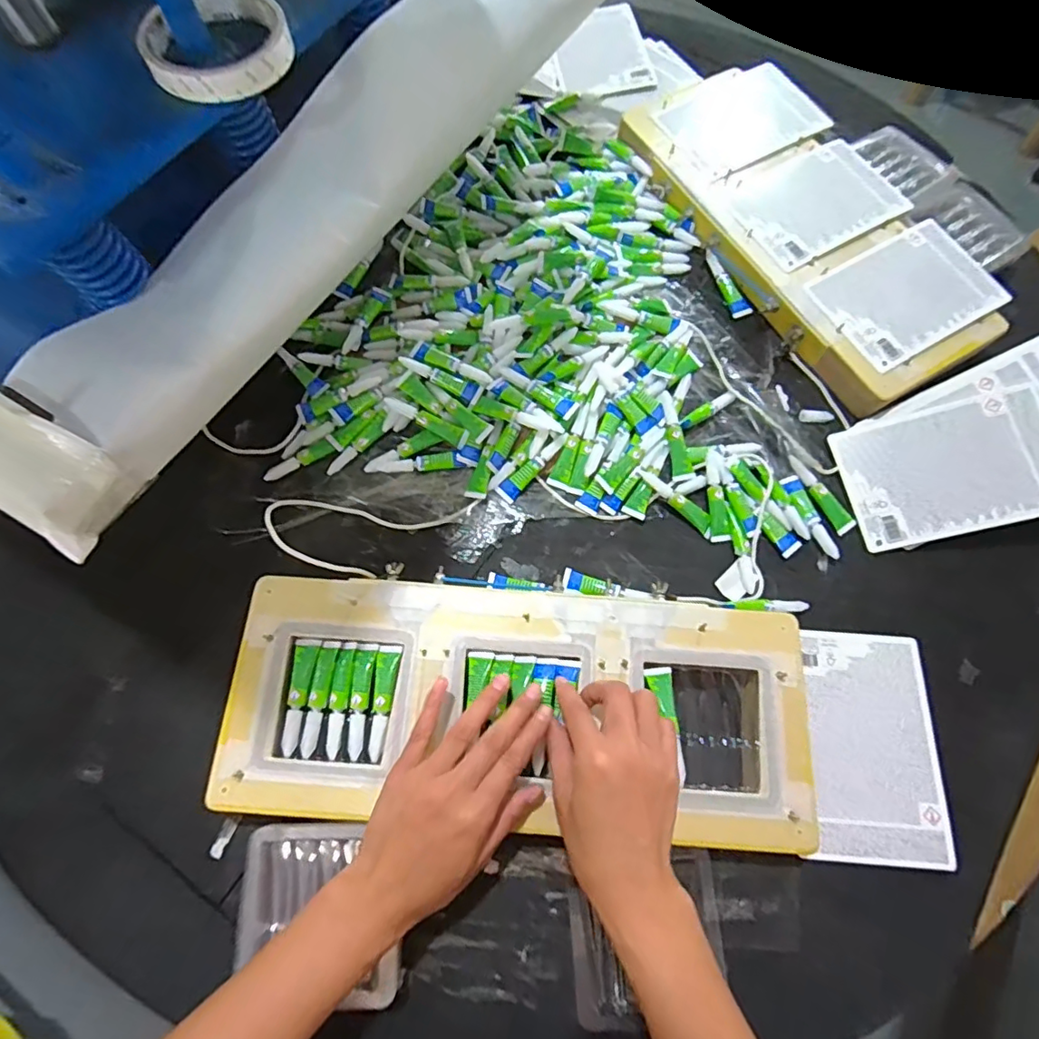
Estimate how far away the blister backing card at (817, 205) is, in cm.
58.3
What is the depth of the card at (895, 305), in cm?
55.1
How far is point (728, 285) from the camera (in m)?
0.58
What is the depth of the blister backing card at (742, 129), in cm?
62.2
